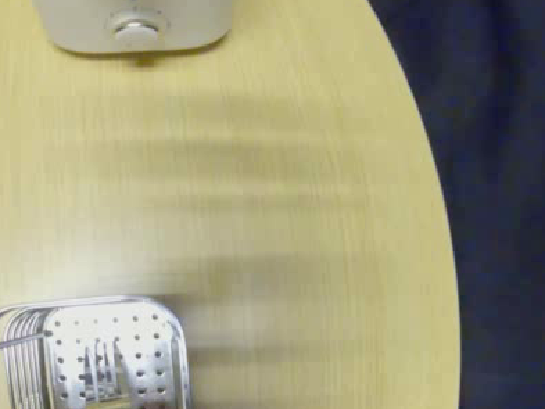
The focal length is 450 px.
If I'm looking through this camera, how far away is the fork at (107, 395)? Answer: 21.4 cm
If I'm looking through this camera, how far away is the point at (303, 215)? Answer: 28.9 cm
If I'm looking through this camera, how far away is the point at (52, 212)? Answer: 24.4 cm
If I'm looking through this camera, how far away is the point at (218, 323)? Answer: 25.3 cm
